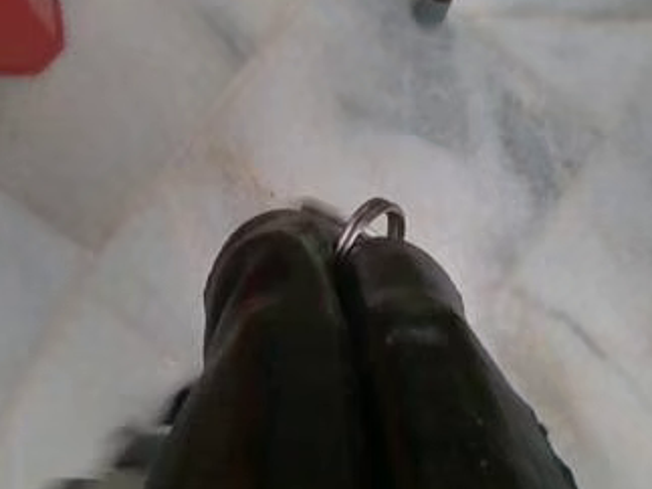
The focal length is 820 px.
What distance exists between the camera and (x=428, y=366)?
6.7 centimetres

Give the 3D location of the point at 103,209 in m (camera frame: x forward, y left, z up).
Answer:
(0.644, 0.179, 0.029)

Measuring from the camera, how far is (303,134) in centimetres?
67.0

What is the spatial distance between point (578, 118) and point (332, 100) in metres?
0.212

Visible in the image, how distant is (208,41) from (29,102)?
0.153 m

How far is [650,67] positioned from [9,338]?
0.582m

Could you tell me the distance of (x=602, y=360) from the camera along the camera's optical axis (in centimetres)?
69.7

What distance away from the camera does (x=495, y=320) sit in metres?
0.685

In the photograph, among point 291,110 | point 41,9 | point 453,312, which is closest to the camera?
point 453,312

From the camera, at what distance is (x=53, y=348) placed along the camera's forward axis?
633 mm

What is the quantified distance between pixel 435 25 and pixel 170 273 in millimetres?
303

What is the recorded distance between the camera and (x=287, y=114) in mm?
669

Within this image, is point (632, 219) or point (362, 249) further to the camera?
point (632, 219)

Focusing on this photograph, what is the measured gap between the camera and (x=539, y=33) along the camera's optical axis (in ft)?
2.302

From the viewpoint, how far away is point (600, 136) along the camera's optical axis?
70.5 cm

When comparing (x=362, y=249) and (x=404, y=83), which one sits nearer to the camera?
(x=362, y=249)

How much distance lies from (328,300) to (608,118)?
685mm

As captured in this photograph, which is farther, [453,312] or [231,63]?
[231,63]

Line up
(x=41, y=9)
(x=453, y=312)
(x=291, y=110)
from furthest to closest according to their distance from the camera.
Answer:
(x=291, y=110)
(x=41, y=9)
(x=453, y=312)

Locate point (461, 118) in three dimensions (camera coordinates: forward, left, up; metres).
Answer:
(0.689, -0.111, 0.106)

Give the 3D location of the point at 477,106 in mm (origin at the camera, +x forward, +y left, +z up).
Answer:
(691, -125, 117)

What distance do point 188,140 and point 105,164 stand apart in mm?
69

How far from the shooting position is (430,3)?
2.263ft
